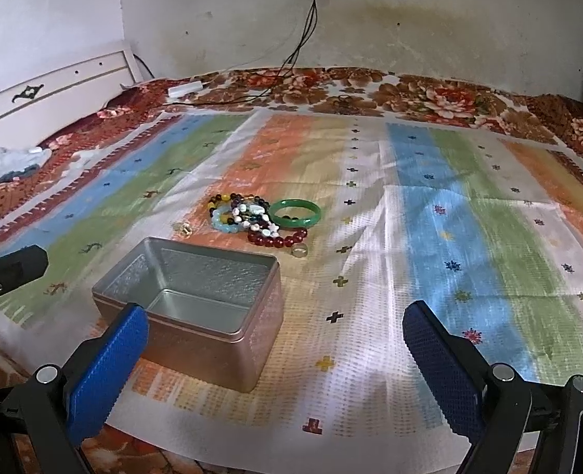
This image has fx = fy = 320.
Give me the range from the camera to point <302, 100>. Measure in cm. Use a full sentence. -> The camera sees point <302, 100> at a depth of 97.1 cm.
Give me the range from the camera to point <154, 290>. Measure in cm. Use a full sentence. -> The camera sees point <154, 290> at a depth of 31.5 cm.
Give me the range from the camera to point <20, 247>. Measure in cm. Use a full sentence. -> The camera sees point <20, 247> at a depth of 37.6 cm.
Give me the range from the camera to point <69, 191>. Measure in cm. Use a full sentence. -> The camera sees point <69, 191> at a depth of 54.2 cm.
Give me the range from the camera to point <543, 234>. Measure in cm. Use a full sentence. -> The camera sees point <543, 234> at a depth of 38.6 cm.
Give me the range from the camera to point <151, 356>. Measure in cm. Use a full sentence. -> The camera sees point <151, 356> at a depth of 24.5 cm.
